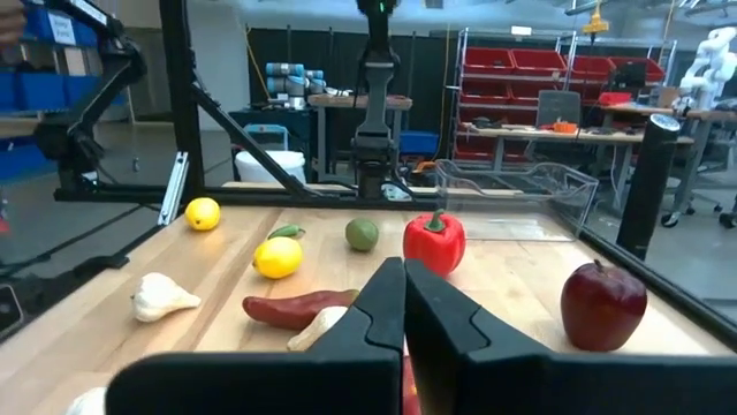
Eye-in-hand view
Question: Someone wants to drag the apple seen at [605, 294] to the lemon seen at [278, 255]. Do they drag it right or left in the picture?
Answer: Left

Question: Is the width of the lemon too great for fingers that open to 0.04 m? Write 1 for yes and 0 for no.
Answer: 1

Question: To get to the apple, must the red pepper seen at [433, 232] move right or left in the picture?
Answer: Right

